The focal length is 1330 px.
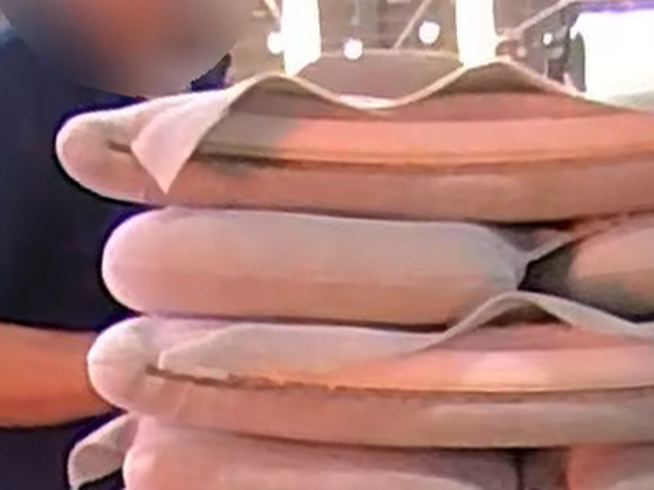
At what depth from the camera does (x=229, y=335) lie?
605 mm

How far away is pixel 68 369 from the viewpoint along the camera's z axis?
1.22 metres

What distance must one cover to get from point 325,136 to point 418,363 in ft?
0.38

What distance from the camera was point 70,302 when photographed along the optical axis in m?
1.33

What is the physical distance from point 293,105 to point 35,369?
678 millimetres

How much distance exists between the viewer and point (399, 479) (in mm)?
641

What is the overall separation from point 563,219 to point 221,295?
168 mm

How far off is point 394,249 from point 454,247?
0.091ft

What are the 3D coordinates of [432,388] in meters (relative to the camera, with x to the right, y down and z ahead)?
(0.048, 0.066, 0.619)

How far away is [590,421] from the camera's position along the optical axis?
62.7cm

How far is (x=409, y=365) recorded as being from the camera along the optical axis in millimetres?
609

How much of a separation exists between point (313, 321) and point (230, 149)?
0.312ft

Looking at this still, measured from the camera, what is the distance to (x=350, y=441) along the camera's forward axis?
0.64m

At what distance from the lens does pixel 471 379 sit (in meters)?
0.62

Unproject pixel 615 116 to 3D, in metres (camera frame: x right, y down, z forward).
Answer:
(0.131, -0.059, 0.617)

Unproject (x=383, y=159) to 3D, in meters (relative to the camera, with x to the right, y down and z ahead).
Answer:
(0.026, -0.041, 0.634)

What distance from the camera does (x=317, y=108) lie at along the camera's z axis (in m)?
0.62

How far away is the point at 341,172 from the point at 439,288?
0.08 metres
